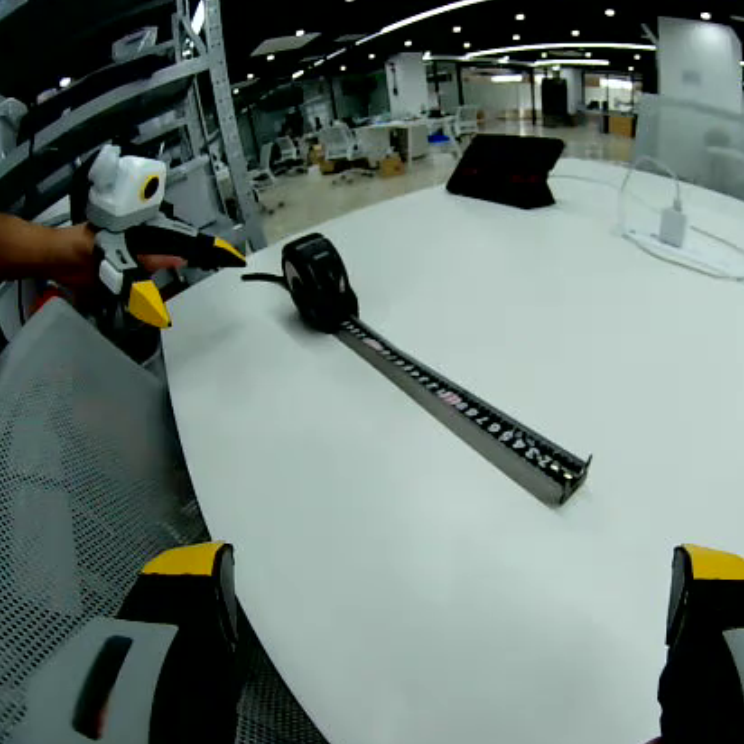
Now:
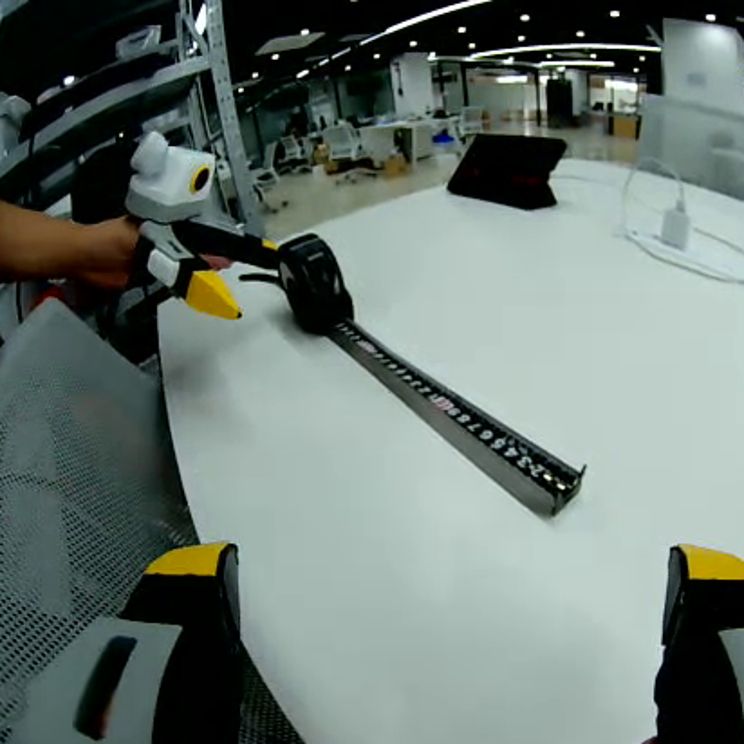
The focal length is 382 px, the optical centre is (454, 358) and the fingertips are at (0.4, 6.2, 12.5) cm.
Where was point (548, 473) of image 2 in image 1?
[556, 463]
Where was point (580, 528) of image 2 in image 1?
[586, 516]
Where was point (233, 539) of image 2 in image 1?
[230, 538]
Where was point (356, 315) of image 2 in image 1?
[361, 312]
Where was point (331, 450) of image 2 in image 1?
[340, 445]
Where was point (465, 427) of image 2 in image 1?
[473, 420]
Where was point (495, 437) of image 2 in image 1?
[503, 430]
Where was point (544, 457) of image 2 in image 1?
[551, 449]
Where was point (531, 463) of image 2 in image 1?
[539, 454]
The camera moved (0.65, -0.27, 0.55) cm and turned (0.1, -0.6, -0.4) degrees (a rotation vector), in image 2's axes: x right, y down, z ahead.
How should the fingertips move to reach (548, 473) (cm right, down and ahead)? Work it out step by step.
Match in image 1: (556, 463)
Lens distortion: too large to triangulate
Depth by eye ≈ 18.9 cm
Right of the camera ≈ 4.9 cm
Down from the camera ≈ 6.0 cm
Offset = (right, down, depth) - fingertips = (4.9, 6.0, 18.9) - (0.4, 6.2, 12.5) = (4.5, -0.2, 6.4) cm
Between the fingers? no
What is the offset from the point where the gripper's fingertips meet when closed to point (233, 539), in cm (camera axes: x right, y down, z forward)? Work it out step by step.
Match in image 1: (230, 538)
Lens distortion: too large to triangulate
Depth by eye ≈ 17.2 cm
Right of the camera ≈ -12.5 cm
Down from the camera ≈ 10.2 cm
Offset = (right, down, depth) - fingertips = (-12.5, 10.2, 17.2) - (0.4, 6.2, 12.5) = (-12.9, 4.0, 4.7) cm
Between the fingers? no
